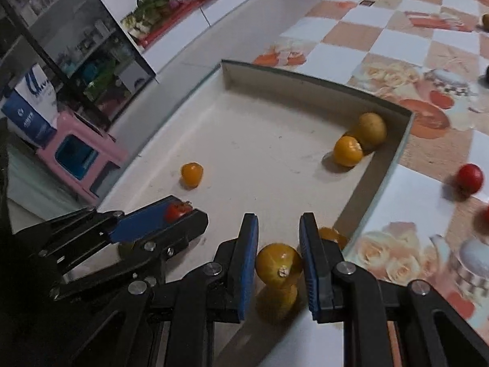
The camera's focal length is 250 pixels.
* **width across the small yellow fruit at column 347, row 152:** 2.1 cm
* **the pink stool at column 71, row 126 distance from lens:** 88.7 cm
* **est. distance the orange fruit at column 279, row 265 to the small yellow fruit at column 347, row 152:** 9.8 cm
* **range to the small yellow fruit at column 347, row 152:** 16.8 cm
